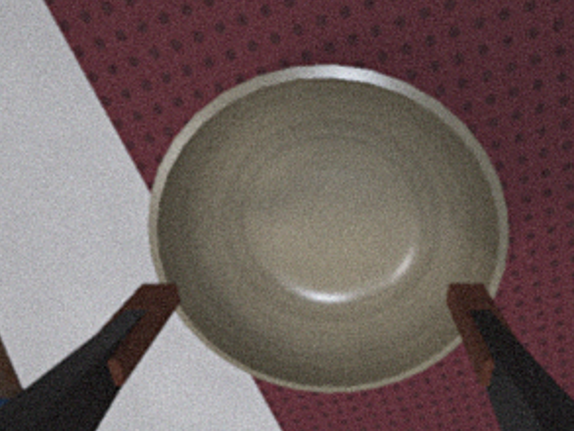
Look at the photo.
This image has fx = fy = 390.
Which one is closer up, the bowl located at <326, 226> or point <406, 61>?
point <406, 61>
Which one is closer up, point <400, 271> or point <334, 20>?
point <334, 20>
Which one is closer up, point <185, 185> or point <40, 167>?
point <185, 185>
